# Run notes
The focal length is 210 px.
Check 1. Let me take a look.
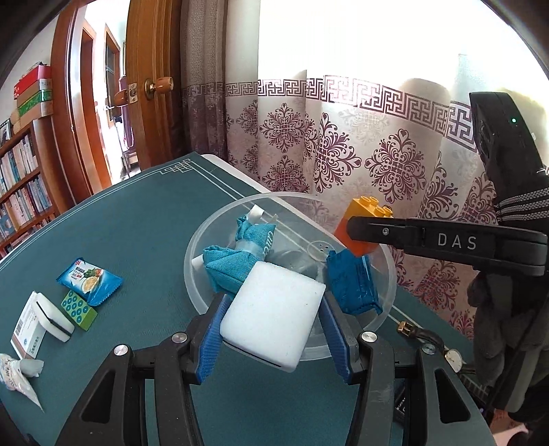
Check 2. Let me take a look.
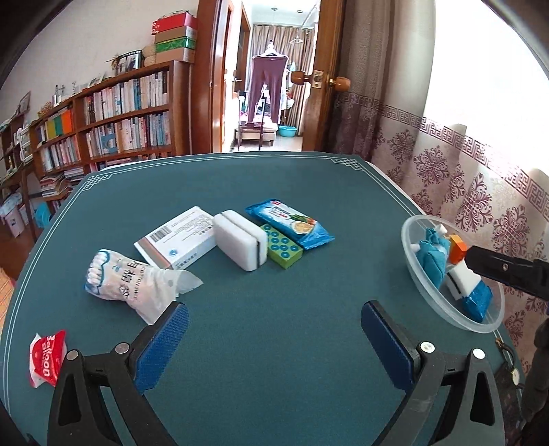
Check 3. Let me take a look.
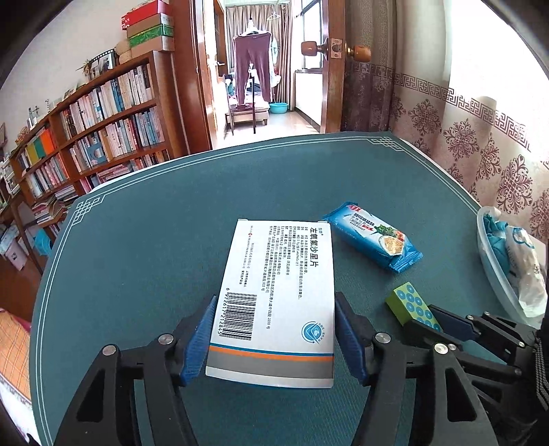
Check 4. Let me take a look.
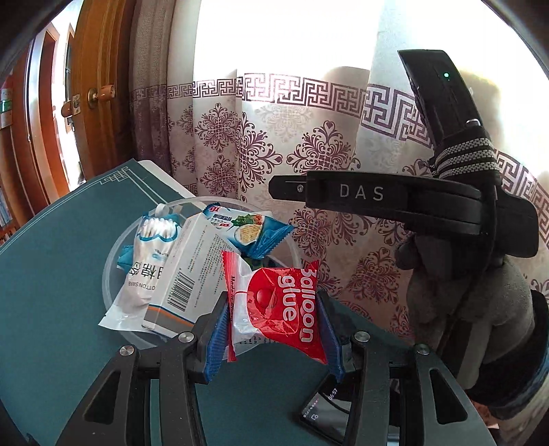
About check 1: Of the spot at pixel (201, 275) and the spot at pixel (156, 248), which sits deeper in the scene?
The spot at pixel (156, 248)

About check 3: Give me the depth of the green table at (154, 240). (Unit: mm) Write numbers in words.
Two hundred twenty-one millimetres

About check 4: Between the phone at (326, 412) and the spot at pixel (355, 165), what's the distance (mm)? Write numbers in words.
Two hundred forty-seven millimetres

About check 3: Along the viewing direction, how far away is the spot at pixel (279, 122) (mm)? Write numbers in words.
Two thousand nine hundred twenty-four millimetres

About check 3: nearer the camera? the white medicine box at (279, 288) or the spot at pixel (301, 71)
The white medicine box at (279, 288)

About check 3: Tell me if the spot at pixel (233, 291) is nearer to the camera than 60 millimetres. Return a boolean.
False

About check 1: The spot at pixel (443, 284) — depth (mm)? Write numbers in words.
Three hundred five millimetres

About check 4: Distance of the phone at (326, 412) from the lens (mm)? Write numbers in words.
One hundred thirty-six millimetres

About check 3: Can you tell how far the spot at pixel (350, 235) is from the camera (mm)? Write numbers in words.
One hundred ninety-five millimetres

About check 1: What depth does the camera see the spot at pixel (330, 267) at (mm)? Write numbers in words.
Two hundred twenty-five millimetres

